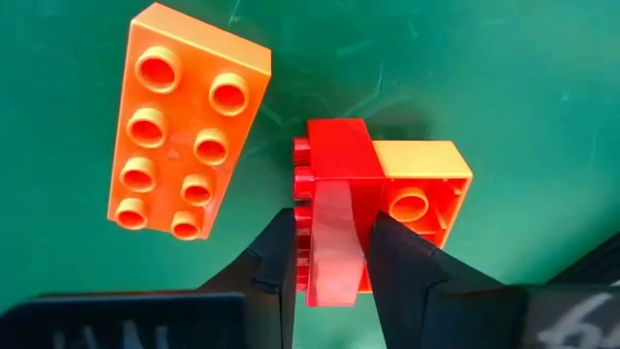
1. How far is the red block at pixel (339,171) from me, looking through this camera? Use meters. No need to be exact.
0.09 meters
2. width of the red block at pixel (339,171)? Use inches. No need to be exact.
1 inch
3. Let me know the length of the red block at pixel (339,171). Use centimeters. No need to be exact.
7 centimeters
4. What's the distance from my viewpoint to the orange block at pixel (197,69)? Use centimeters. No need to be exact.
7 centimeters
